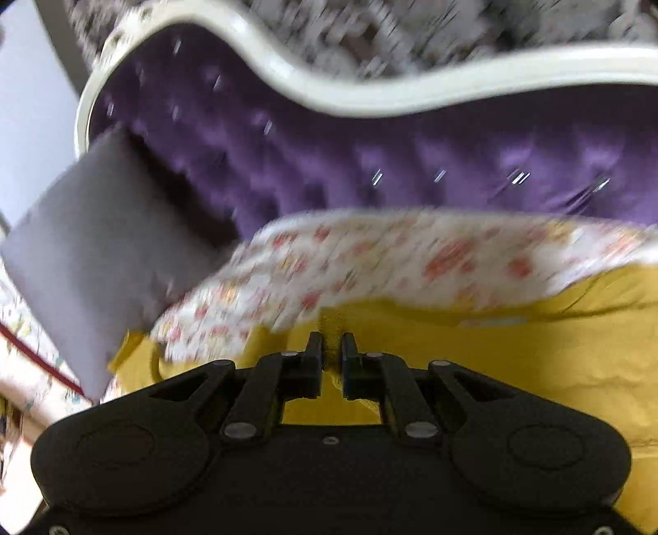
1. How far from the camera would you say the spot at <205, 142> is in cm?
46.1
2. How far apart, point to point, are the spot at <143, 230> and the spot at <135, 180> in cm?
9.1
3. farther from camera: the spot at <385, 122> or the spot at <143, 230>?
spot at <143, 230>
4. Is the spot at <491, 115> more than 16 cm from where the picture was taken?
Yes
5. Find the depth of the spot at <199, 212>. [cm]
52.6
